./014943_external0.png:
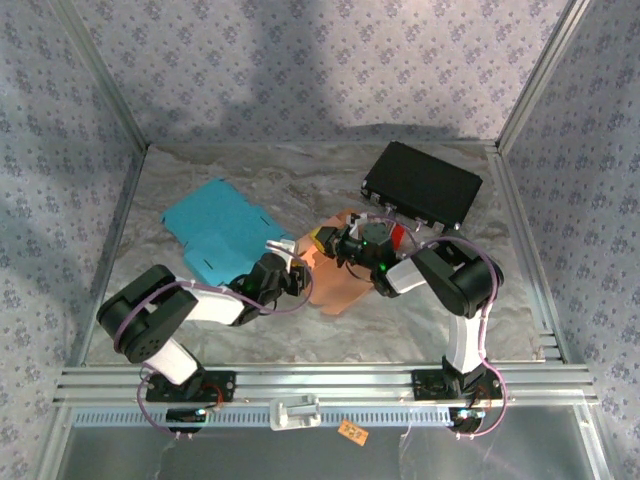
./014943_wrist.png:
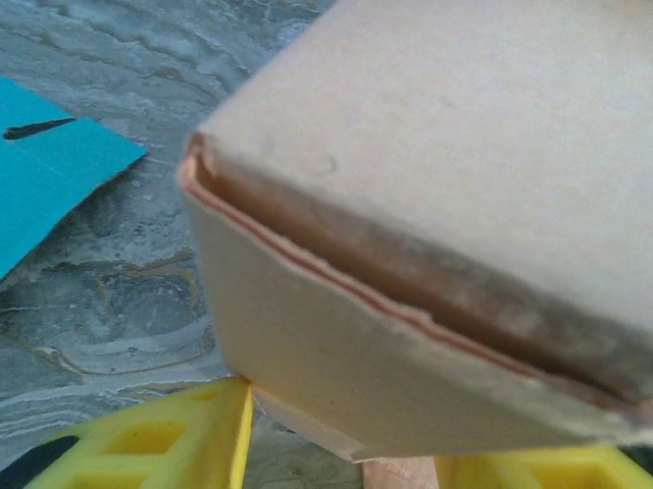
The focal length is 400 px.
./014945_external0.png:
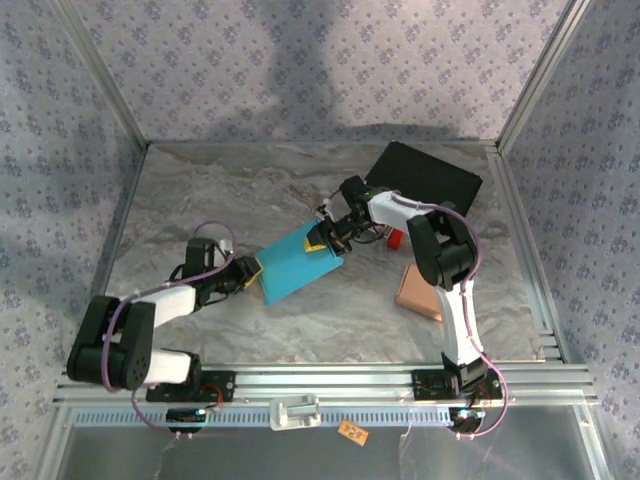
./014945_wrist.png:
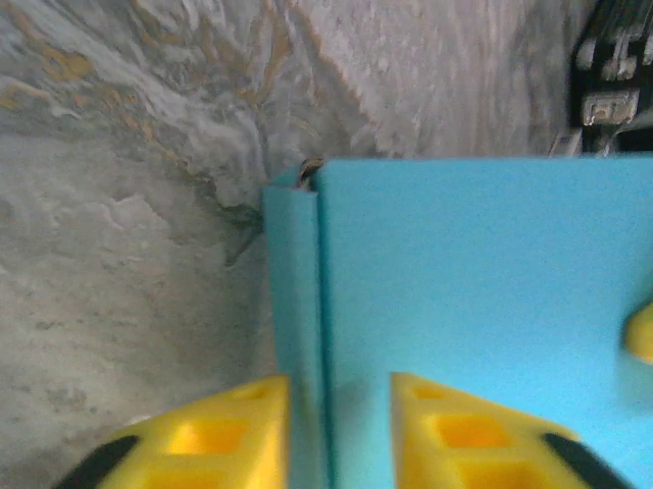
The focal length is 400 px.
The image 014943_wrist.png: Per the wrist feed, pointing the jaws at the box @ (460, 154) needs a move up.
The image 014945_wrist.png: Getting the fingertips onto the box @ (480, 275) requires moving 0.041 meters right, 0.014 meters up and 0.032 meters forward.
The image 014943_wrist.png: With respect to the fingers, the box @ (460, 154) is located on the right.
